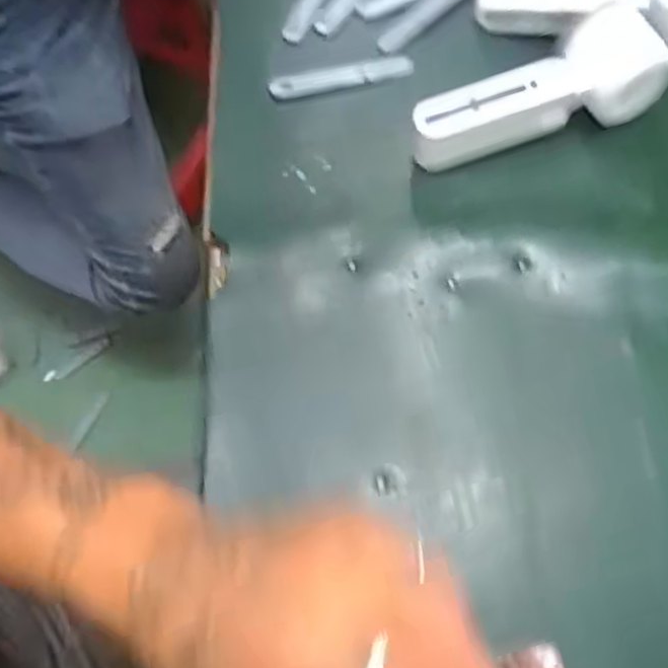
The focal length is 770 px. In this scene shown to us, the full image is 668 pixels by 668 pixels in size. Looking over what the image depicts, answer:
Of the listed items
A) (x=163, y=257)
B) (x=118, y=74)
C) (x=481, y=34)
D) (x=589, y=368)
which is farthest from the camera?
(x=163, y=257)

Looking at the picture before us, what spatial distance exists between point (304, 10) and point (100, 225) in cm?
49.0

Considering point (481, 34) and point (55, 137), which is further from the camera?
point (55, 137)

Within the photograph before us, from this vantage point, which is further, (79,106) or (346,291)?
(79,106)

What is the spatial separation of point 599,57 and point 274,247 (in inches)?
8.98

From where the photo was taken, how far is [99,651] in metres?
0.525

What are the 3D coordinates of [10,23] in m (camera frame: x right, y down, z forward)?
(-0.306, -0.297, 0.785)

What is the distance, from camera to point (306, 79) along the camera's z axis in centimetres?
51.4

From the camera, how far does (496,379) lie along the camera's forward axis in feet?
1.460

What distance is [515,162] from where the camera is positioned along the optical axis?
1.596 feet

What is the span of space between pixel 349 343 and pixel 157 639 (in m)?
0.204

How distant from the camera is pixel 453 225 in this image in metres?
0.478

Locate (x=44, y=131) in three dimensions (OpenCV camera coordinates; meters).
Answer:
(-0.298, -0.211, 0.847)

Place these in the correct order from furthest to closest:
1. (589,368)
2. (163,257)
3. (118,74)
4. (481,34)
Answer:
(163,257) → (118,74) → (481,34) → (589,368)

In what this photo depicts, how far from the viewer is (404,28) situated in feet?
1.733

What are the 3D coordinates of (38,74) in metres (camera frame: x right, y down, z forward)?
(-0.297, -0.263, 0.827)

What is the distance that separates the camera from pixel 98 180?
0.902m

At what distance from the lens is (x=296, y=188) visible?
1.596 feet

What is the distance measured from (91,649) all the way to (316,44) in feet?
1.407

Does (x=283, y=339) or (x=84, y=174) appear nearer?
(x=283, y=339)

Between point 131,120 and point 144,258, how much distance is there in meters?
0.166

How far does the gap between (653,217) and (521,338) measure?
12.2 centimetres

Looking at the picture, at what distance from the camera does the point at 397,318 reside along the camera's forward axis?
44.8 centimetres
